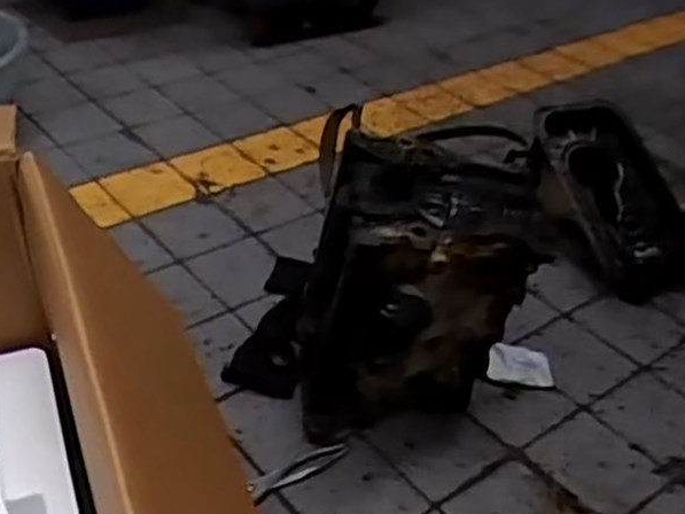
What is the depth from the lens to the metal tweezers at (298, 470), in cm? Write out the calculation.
Opposite edges: (250, 495), (347, 445)
Physical size across the view ≈ 14.2 cm
Apparent size = √((347 − 250)² + (495 − 445)²) = 109 px
Focal length ≈ 840 px
Distance = focal length × physical size / apparent size = 840 × 14.2 / 109 = 109.4 cm
